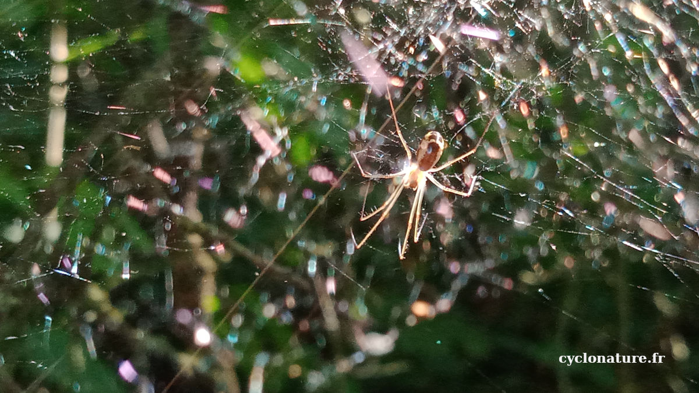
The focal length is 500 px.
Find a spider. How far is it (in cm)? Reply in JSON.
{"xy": [415, 179], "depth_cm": 4.6}
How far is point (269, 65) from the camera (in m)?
0.04
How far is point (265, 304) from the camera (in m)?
0.04
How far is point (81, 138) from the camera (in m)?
0.04
